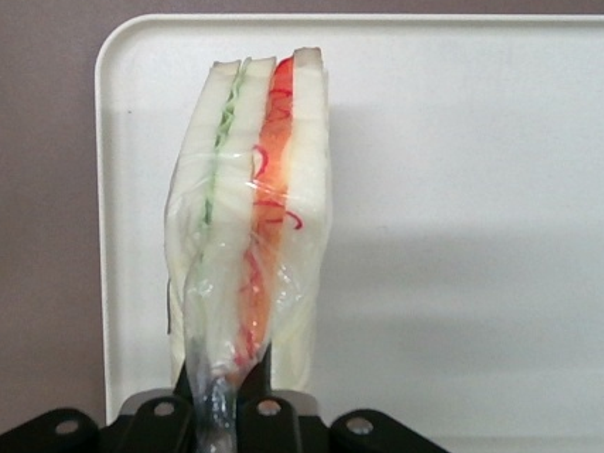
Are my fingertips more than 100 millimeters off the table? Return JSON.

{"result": true}

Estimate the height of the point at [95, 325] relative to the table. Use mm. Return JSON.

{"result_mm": 0}

